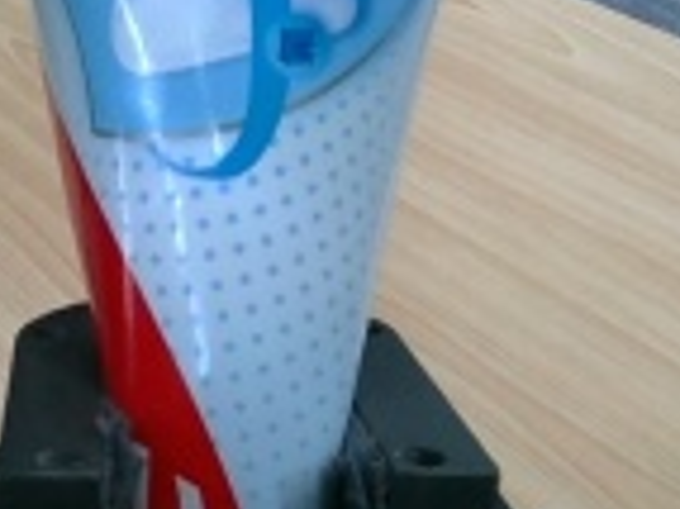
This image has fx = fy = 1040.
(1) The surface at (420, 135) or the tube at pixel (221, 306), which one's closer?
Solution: the tube at pixel (221, 306)
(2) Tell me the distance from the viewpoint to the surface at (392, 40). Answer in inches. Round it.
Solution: 3 inches
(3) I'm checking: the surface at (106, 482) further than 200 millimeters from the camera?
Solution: no
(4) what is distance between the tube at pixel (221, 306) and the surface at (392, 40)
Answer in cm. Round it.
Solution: 2 centimeters
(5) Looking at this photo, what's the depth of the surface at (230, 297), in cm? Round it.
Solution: 8 centimeters
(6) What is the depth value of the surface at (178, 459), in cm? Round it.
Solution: 8 centimeters
